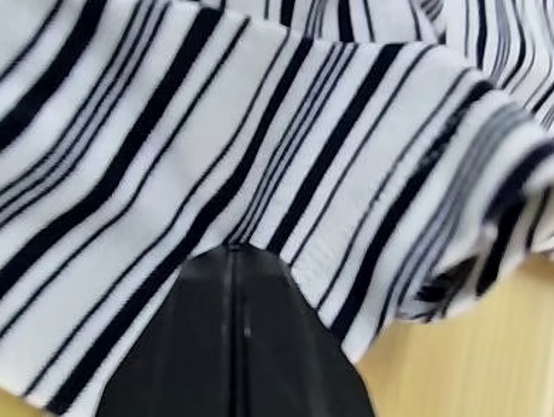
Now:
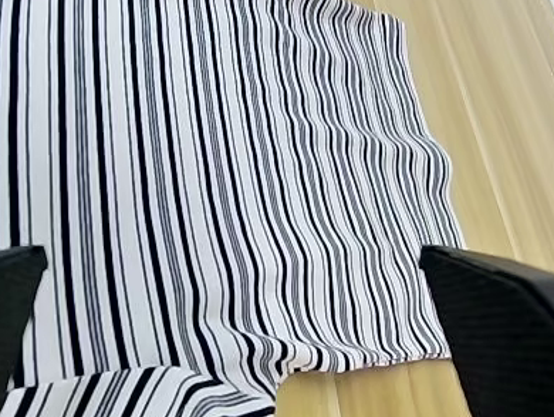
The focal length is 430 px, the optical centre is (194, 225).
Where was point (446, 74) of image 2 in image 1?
out of view
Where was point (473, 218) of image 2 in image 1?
out of view
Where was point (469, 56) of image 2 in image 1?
out of view
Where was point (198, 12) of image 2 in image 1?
out of view
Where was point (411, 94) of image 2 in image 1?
out of view
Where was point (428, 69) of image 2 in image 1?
out of view
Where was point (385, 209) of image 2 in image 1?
out of view
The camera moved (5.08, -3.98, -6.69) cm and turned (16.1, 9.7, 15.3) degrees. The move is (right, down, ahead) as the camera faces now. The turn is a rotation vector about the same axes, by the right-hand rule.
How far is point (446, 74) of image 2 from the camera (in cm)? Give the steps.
Match in image 1: out of view, so can't triangulate
Depth ≈ 47.1 cm
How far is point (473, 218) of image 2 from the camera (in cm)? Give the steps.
Match in image 1: out of view, so can't triangulate
Depth ≈ 39.5 cm
